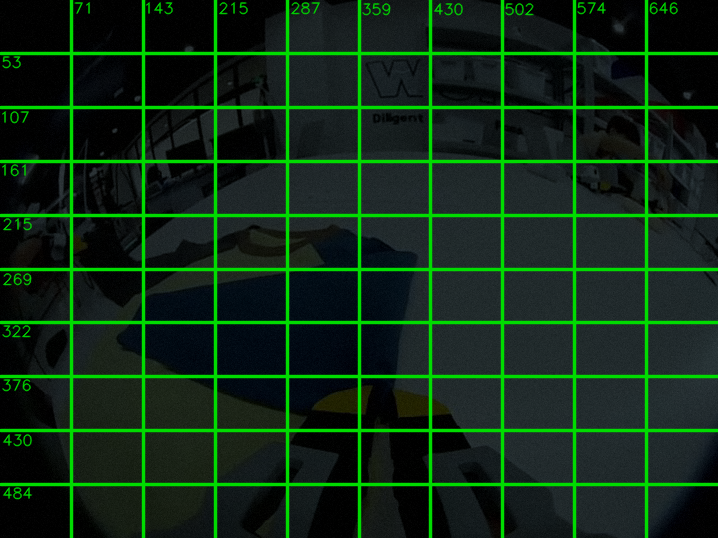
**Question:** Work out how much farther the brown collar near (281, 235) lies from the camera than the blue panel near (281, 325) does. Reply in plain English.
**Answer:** The brown collar near (281, 235) is farther from the camera than the blue panel near (281, 325) by 114mm.

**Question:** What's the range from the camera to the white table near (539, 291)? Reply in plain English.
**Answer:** Judging by eye, the white table near (539, 291) is 172mm from the camera.

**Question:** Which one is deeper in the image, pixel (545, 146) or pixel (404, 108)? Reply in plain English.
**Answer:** Comparing how far pixel (404, 108) and pixel (545, 146) are from the camera, the farther is pixel (404, 108).

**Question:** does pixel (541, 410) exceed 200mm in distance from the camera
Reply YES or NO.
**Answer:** NO

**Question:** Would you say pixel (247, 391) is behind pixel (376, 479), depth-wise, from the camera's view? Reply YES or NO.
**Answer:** YES

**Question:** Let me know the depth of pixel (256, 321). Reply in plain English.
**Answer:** In camera coordinates, pixel (256, 321) has a depth of 163mm.

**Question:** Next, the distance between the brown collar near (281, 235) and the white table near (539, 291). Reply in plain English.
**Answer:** The Euclidean distance from the brown collar near (281, 235) to the white table near (539, 291) measures 285mm.

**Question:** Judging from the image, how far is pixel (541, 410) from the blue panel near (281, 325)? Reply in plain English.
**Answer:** From pixel (541, 410) to the blue panel near (281, 325) it is 180mm.

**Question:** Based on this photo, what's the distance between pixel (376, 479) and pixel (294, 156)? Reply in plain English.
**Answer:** Pixel (376, 479) and pixel (294, 156) sit about 2608mm from each other.

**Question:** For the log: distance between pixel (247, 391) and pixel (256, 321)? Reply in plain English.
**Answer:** A straight line from pixel (247, 391) to pixel (256, 321) would be 59mm long.

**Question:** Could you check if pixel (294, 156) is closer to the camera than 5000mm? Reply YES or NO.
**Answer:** YES

